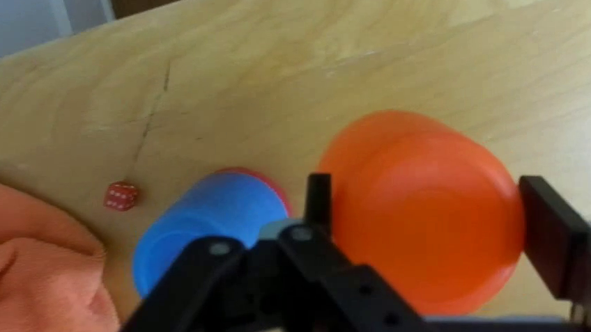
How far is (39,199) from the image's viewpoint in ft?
1.196

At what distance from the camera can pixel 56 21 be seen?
93.9 centimetres

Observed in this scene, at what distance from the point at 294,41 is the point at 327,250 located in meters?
0.234

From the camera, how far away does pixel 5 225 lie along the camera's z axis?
0.361m

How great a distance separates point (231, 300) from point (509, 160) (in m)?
0.258

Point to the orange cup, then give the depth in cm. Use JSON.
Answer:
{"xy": [426, 240], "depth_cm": 15.4}

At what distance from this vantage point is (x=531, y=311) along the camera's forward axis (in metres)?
0.332

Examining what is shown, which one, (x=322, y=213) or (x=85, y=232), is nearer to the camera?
(x=322, y=213)

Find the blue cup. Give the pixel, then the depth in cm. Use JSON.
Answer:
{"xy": [221, 208], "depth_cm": 26.8}

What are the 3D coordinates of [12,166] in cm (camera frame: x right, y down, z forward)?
(-19.4, 0.0, 36.8)

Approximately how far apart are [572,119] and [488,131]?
2.05 inches

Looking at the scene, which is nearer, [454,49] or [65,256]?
[454,49]

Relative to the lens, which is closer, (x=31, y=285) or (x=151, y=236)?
(x=151, y=236)

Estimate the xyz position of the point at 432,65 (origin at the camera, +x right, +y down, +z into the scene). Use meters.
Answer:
(0.087, -0.064, 0.317)

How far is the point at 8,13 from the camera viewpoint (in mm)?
822

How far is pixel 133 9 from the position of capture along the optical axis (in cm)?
113.4

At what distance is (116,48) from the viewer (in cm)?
34.6

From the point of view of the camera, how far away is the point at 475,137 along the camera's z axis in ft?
1.050
